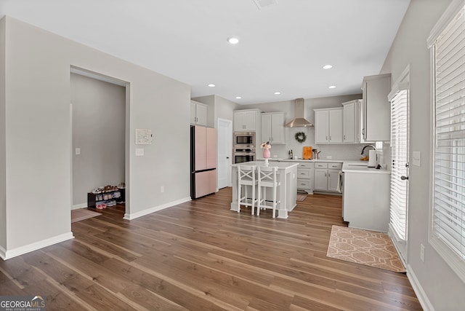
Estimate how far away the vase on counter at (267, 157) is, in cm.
442.6
